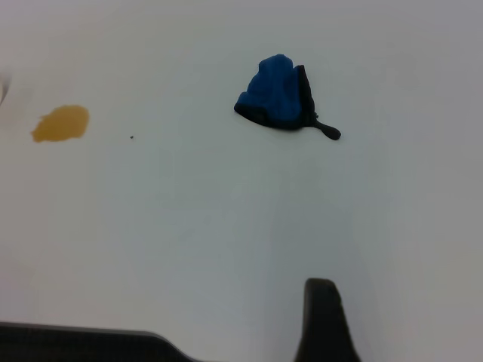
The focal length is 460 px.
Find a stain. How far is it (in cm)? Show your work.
Location: (66, 122)
Opposite edges: (37, 125), (87, 120)
Size in pixels = sqrt((87 - 37)^2 + (125 - 120)^2) = 50 px
Real size: about 6.5 cm
Depth = focal length * real size / size in pixels = 460 * 6.5 / 50 = 59.8 cm
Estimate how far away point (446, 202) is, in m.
0.527
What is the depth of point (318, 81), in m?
0.640
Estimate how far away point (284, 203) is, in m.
0.534
